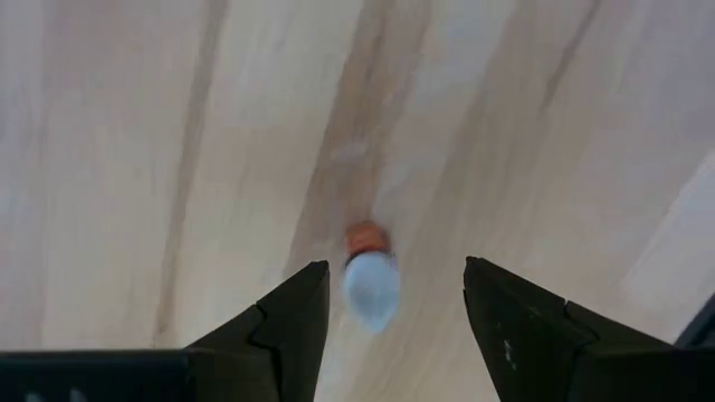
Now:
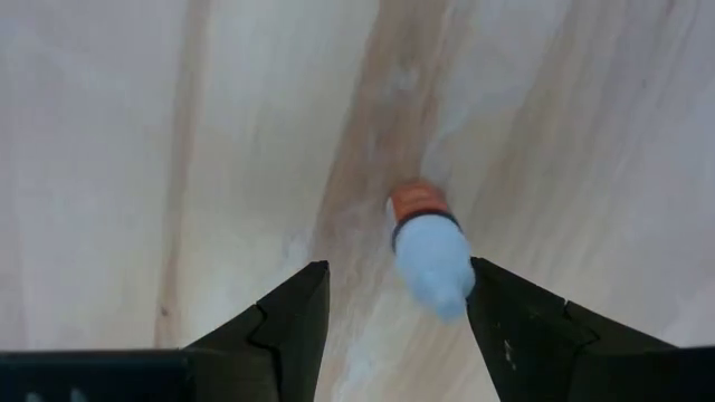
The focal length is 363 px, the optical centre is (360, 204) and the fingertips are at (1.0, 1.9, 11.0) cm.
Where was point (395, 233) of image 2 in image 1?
[348, 265]
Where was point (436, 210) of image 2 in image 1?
[380, 247]
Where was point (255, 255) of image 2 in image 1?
[240, 274]
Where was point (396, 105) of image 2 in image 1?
[351, 165]
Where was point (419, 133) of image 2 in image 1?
[369, 186]
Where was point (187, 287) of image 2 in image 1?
[182, 301]
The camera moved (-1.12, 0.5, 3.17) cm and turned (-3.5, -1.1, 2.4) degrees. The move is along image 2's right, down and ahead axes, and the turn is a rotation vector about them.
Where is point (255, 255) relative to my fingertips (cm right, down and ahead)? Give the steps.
Match in image 1: (240, 274)
Lens distortion: small
Without the rotation = (240, 274) rotated by (3.5, 1.1, -2.4) degrees = (251, 256)
Shift in x = 251 − 255 = -4 px, too small to triangulate
Depth by eye ≈ 11.9 cm
Right of the camera = (x − centre x) × depth / focal length = (255 − 360) × 11.9 / 363 = -3.4 cm
Down from the camera = (y − centre y) × depth / focal length = (255 − 204) × 11.9 / 363 = 1.7 cm
Offset = (right, down, depth) − fingertips = (-3.4, 1.7, 11.9) − (1.0, 1.9, 11.0) = (-4.4, -0.2, 0.9) cm
Is that point where the fingertips would close? maybe
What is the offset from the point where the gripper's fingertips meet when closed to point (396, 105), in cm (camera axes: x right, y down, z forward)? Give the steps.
Match in image 1: (351, 165)
Lens distortion: small
Without the rotation = (351, 165) rotated by (3.5, 1.1, -2.4) degrees = (356, 143)
Shift in x = 356 − 396 = -40 px
Pixels from centre = 356 − 360 = -4 px
Depth = (focal length × move right − pixels from centre × move ahead) / shift = (363 × (-1.12) − (-4) × 3.17) / (-40) = (-406.56 − (-12.68)) / (-40) = -393.88 / (-40) = 9.8 cm
Right of the camera = (x − centre x) × depth / focal length = (396 − 360) × 9.8 / 363 = 1.0 cm
Down from the camera = (y − centre y) × depth / focal length = (105 − 204) × 9.8 / 363 = -2.7 cm
Offset = (right, down, depth) − fingertips = (1.0, -2.7, 9.8) − (1.0, 1.9, 11.0) = (0.0, -4.6, -1.2) cm
Is that point where the fingertips would close? no
